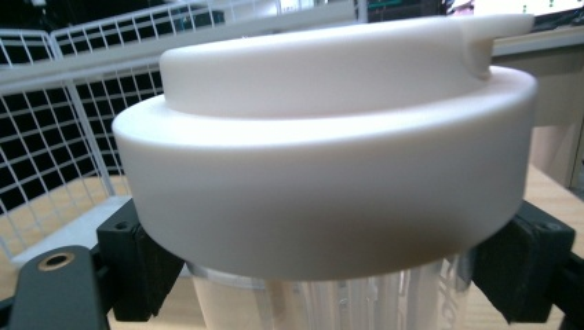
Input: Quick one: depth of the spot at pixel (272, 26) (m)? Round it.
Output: 0.2
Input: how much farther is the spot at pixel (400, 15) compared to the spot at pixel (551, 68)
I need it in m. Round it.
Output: 0.4
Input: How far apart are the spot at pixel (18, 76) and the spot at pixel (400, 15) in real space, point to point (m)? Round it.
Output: 1.9
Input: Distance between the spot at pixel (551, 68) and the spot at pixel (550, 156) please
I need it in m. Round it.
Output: 0.5
